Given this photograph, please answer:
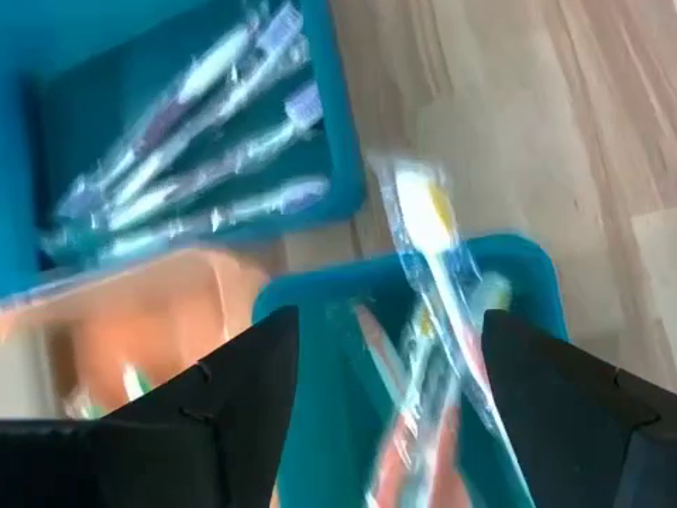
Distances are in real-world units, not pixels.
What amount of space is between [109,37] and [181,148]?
0.111 m

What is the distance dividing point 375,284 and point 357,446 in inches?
3.35

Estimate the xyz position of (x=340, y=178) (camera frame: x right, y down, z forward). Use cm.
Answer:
(0.1, -3.4, 20.7)

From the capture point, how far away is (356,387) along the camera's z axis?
0.244 m

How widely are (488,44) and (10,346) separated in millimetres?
339

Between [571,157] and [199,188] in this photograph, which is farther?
[199,188]

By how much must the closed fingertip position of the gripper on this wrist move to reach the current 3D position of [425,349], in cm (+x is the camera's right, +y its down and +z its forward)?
(2.7, 2.4, 10.1)

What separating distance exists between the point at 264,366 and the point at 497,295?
0.501ft

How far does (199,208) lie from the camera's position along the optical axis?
0.950ft

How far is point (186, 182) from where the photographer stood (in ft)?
0.939

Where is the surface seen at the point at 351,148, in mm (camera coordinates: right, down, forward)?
(6, -49, 213)

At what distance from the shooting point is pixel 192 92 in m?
0.288

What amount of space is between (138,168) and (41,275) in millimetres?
97

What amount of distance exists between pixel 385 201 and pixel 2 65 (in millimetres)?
294

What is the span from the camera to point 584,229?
0.709ft

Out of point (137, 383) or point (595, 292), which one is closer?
point (595, 292)

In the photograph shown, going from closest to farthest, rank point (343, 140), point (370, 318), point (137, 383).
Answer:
point (343, 140) < point (370, 318) < point (137, 383)

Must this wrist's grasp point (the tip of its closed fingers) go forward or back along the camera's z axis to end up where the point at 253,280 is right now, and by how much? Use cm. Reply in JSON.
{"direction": "forward", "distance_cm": 11.3}

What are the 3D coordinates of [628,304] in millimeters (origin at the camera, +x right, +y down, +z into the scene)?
(135, 23, 208)

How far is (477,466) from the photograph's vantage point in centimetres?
20.1

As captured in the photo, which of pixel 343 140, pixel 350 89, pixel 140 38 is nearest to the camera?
pixel 343 140

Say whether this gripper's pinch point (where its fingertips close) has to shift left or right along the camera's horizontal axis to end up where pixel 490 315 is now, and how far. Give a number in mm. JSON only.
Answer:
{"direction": "right", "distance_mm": 21}

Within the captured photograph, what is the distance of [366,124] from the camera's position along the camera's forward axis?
26.0 cm

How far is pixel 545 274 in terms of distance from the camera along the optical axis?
16.6 centimetres

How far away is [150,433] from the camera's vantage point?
44 millimetres

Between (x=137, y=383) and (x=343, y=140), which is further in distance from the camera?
(x=137, y=383)

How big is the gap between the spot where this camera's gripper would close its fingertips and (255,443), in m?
0.045
